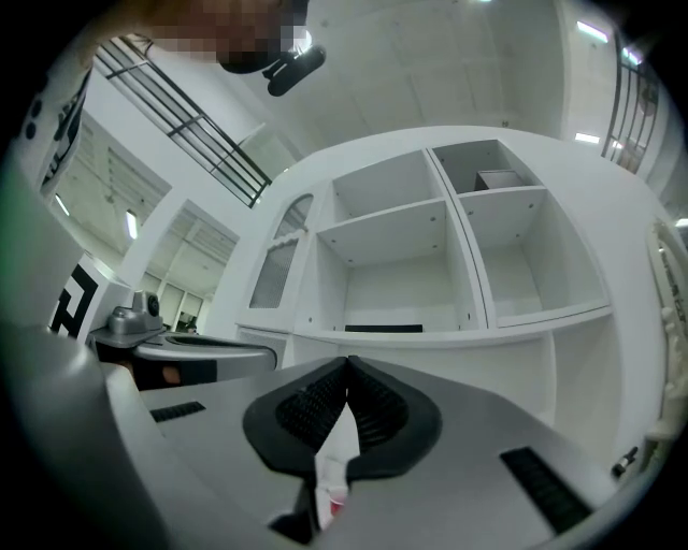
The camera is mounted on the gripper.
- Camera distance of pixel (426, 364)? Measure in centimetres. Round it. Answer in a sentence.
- Pixel (426, 364) appears at a camera distance of 40 centimetres.
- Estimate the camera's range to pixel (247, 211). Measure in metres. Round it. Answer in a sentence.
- Pixel (247, 211) sits 1.90 metres from the camera.
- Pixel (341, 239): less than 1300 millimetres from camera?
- yes
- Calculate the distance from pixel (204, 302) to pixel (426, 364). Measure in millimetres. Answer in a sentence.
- A string stretched from pixel (204, 302) to pixel (426, 364) would measure 7352 millimetres.
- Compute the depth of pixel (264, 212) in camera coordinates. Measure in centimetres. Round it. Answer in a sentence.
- The camera is separated from pixel (264, 212) by 176 centimetres.
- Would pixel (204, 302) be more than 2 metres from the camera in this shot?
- yes
